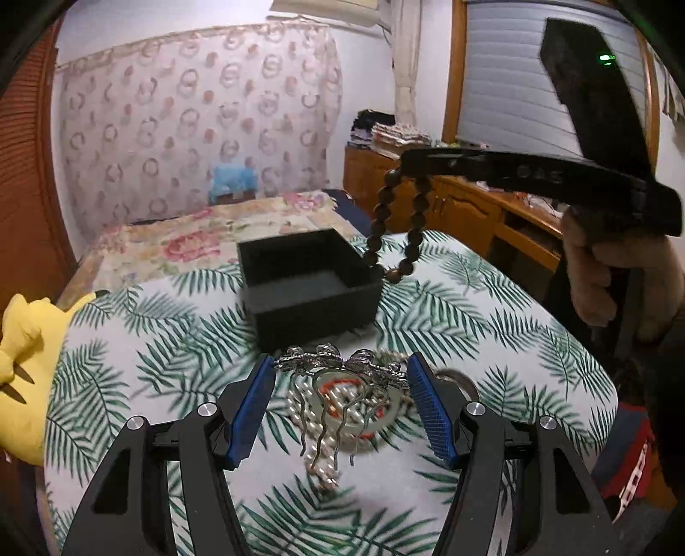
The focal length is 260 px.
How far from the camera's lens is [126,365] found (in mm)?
200

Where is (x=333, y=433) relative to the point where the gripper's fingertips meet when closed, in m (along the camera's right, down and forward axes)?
(-0.006, 0.072, 0.047)

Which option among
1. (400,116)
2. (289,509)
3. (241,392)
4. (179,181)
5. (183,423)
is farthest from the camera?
(400,116)

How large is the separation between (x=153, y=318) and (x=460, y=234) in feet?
4.732

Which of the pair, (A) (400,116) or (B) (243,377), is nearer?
(B) (243,377)

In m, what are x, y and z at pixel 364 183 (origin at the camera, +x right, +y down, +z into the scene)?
(0.180, -0.870, 2.008)

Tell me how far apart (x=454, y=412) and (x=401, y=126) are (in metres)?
2.100

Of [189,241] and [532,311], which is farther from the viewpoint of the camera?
[189,241]

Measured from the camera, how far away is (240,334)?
0.850 ft

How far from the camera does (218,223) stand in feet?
3.725

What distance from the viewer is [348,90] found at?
1.756 m

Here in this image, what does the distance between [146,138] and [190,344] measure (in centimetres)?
197.3

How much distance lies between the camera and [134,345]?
222 mm

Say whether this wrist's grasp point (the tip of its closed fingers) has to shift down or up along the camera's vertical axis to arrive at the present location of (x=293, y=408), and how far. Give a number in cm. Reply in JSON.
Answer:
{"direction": "down", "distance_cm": 6.1}

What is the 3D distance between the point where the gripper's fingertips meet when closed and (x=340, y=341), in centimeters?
13.6

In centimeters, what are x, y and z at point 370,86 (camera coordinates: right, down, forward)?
(24.4, -179.7, 178.8)

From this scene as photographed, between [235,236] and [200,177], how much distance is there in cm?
108.3

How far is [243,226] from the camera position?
1.124 m

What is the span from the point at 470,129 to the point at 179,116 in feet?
6.900

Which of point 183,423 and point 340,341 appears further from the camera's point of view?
point 340,341

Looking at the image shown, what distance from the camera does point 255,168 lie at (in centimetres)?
184.4

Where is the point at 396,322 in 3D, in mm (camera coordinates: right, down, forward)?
(62, 35, 294)

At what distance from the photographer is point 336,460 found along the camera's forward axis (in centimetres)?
16.9

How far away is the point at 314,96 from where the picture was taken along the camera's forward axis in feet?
5.445

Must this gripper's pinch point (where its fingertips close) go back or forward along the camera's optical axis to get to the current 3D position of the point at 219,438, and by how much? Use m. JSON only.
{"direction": "back", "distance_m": 0.066}

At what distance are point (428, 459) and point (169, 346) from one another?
0.885ft

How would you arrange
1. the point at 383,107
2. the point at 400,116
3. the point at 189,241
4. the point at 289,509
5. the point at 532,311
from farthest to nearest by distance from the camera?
the point at 383,107
the point at 400,116
the point at 189,241
the point at 532,311
the point at 289,509
